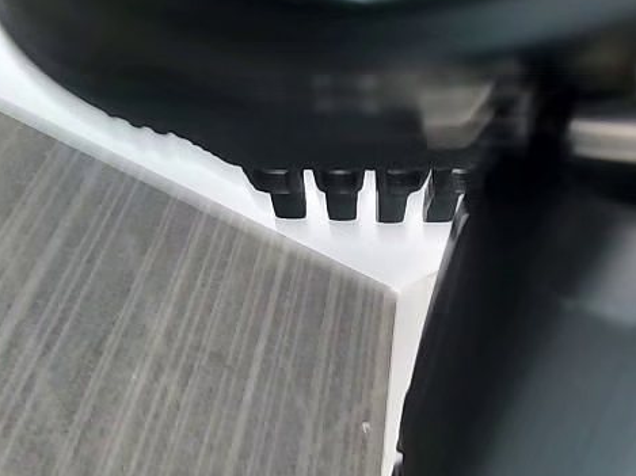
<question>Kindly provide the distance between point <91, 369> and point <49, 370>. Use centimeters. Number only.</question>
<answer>4.5</answer>
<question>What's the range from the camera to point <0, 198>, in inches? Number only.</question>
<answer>23.6</answer>
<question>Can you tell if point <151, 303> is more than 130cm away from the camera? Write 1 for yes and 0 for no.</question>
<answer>0</answer>
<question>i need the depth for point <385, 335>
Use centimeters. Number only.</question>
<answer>82.4</answer>
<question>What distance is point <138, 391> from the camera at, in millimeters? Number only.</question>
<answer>567</answer>
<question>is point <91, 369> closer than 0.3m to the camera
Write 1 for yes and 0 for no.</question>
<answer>0</answer>
